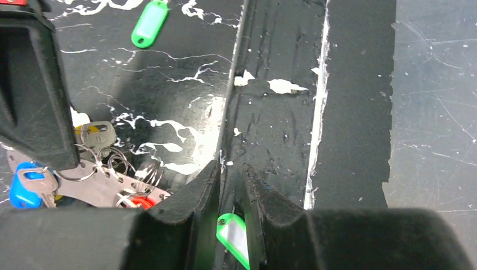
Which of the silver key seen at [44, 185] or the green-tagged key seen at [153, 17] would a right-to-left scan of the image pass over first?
The green-tagged key
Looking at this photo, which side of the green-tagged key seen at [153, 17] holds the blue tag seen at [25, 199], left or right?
Left
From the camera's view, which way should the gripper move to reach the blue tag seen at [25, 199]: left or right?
Left
